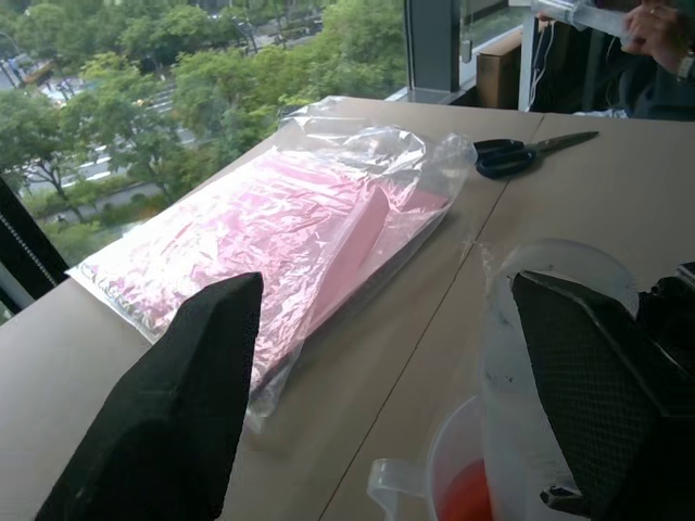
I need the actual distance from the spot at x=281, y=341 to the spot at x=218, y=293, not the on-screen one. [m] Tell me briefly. It comes to 0.257m.
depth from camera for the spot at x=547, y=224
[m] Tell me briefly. About 0.429m.
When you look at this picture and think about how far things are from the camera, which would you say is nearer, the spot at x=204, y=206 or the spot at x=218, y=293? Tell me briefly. That's the spot at x=218, y=293.
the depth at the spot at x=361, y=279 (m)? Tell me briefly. Estimated at 0.380m.
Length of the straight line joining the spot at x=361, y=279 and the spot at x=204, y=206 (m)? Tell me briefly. About 0.238m, straight-line.
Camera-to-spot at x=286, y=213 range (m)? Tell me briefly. That's 0.474m.
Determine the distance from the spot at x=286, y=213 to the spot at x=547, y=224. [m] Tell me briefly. ~0.268m
